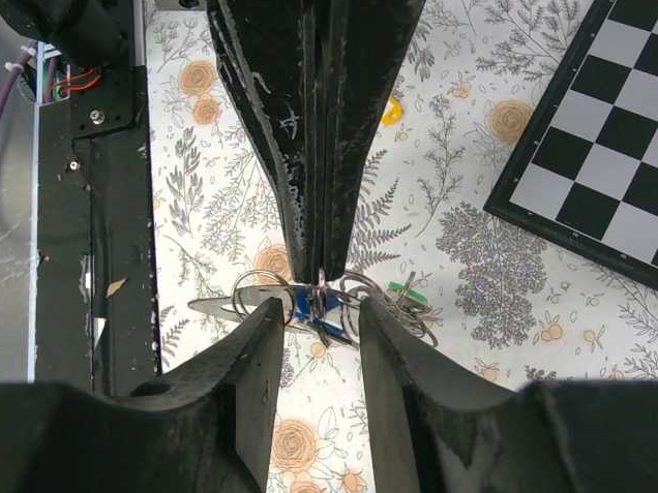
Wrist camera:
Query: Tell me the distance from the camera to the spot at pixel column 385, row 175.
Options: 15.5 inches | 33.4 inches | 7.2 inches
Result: 15.5 inches
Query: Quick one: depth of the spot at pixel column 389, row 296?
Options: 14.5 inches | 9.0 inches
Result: 14.5 inches
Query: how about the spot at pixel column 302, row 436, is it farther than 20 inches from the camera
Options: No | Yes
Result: No
